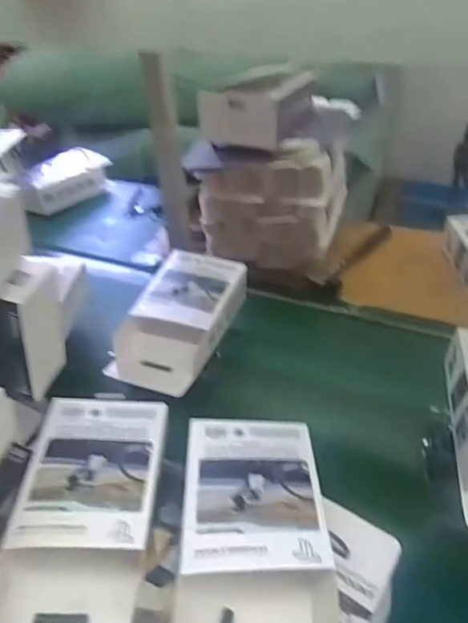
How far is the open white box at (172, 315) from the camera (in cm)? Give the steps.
Edge pixels: (218, 258), (135, 386)
Real size ≈ 24.0 cm
Apparent size = √((218 - 135)² + (386 - 258)²) = 153 px
Focal length ≈ 500 px
Depth = focal length · real size / apparent size = 500 · 24.0 / 153 = 78.4 cm
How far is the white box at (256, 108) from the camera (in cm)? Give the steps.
Edge pixels: (197, 108), (312, 108)
Real size ≈ 21.5 cm
Apparent size = 312 - 197 = 115 px
Depth = focal length · real size / apparent size = 500 · 21.5 / 115 = 93.5 cm
